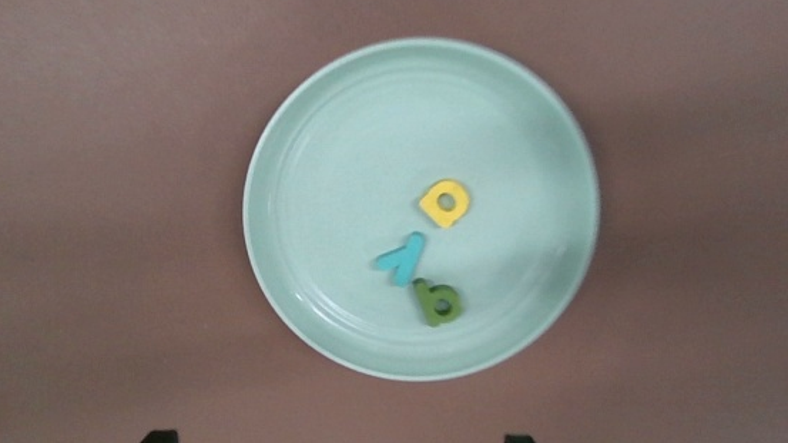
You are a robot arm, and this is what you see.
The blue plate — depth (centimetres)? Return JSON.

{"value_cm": 30.9}

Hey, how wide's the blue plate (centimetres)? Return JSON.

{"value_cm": 19.8}

